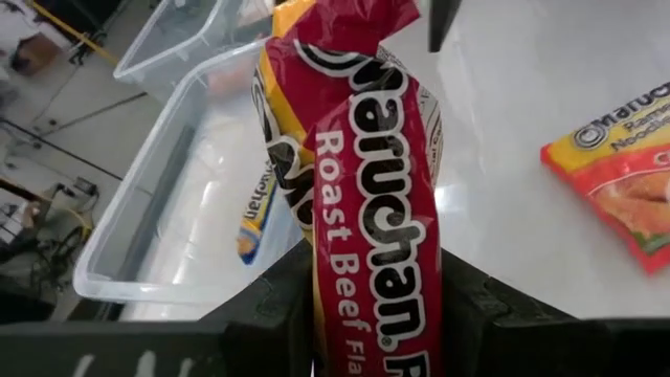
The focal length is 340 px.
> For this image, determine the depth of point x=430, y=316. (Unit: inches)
2.7
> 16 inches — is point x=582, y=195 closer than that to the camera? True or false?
True.
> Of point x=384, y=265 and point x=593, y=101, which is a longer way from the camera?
point x=593, y=101
